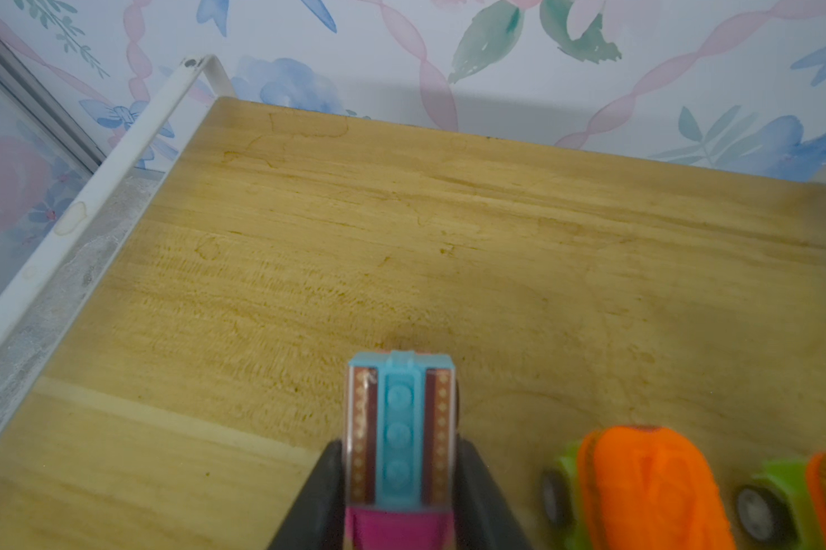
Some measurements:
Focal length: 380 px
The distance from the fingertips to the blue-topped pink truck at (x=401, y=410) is 21 millimetres.
